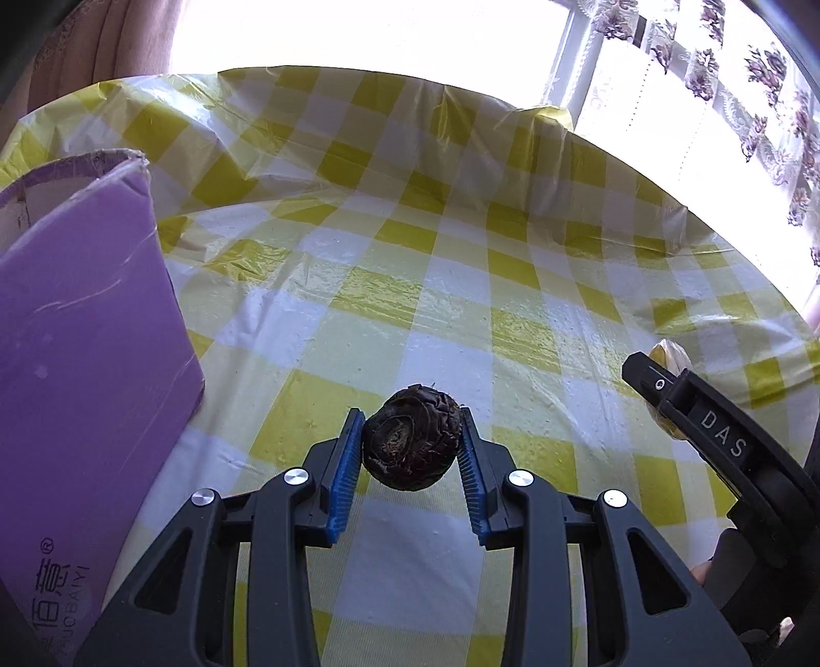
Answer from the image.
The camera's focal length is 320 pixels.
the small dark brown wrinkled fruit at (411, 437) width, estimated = 4 cm
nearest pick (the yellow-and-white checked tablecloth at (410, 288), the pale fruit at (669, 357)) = The pale fruit
